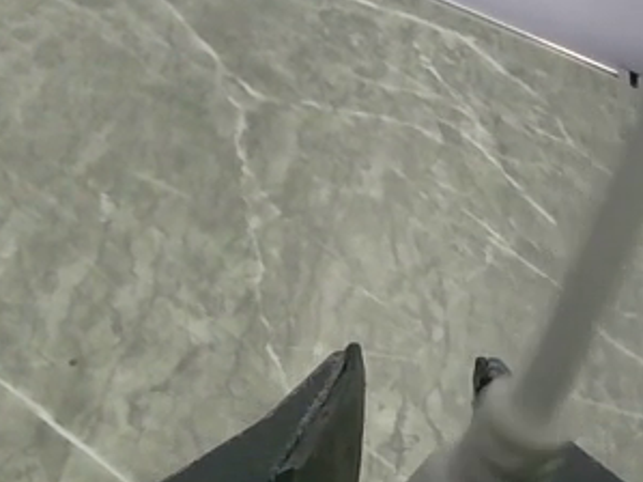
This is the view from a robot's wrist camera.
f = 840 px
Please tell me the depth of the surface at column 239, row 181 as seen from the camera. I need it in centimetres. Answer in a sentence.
The depth of the surface at column 239, row 181 is 43.0 centimetres.

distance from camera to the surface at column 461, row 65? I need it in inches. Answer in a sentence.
The surface at column 461, row 65 appears at a camera distance of 22.2 inches.

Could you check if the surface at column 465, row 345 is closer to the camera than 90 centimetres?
Yep.

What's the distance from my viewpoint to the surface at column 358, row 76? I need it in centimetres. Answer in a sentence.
The surface at column 358, row 76 is at a depth of 52.0 centimetres.

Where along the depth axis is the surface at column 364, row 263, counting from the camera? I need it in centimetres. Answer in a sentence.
The camera sees the surface at column 364, row 263 at a depth of 41.3 centimetres.

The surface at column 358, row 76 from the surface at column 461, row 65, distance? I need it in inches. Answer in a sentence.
In the real scene, the surface at column 358, row 76 and the surface at column 461, row 65 are separated by 3.3 inches, point to point.

